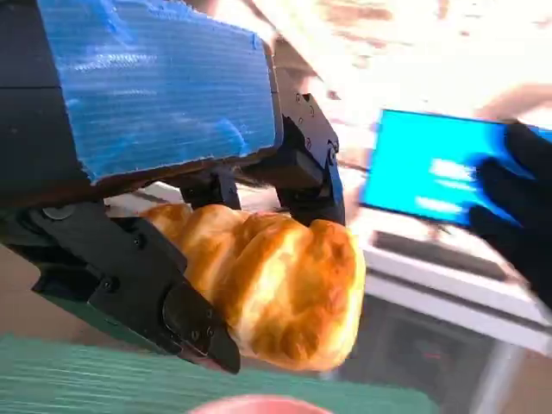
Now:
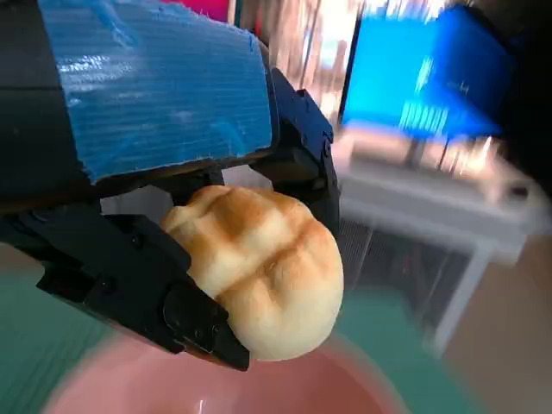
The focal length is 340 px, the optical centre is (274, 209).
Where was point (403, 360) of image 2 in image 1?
out of view
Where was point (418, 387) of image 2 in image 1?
out of view
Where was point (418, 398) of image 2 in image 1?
out of view
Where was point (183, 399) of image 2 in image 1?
out of view
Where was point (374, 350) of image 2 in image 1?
out of view
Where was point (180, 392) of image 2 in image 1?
out of view
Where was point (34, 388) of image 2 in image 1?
out of view
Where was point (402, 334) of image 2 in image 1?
out of view
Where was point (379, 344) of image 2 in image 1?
out of view
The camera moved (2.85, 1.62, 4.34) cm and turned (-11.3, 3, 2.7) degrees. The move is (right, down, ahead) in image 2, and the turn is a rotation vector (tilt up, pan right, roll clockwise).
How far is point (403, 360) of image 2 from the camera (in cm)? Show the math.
Match in image 1: out of view, so can't triangulate
Estimated depth ~ 39.6 cm
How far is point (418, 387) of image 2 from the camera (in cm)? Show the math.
Match in image 1: out of view, so can't triangulate
Estimated depth ~ 36.0 cm
